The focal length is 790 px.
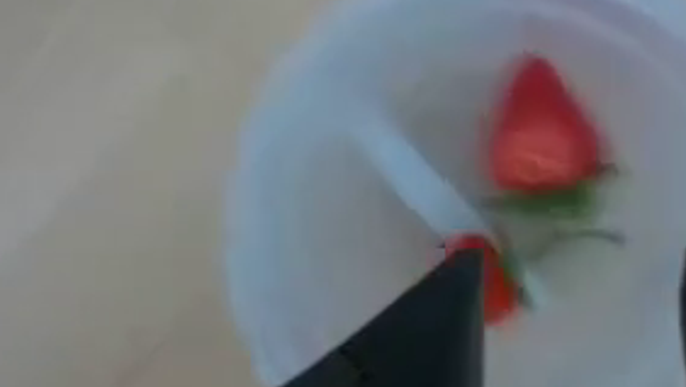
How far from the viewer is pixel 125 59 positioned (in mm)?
233

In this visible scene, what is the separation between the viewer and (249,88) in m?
0.23

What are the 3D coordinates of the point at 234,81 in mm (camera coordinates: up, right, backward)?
(32, -30, -231)

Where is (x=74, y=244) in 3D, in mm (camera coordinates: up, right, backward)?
(-14, -73, -237)

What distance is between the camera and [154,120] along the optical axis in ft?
0.77

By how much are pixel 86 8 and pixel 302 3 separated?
0.195 ft

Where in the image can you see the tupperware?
(521, 225)

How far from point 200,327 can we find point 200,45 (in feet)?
0.26

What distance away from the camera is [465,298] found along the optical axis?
0.290 feet

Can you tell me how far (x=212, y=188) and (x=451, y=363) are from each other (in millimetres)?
163

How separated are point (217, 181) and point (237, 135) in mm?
14

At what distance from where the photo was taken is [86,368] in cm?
23.9

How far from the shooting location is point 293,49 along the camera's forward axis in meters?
0.23

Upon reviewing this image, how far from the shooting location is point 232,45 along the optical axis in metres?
0.23

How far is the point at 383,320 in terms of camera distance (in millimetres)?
84
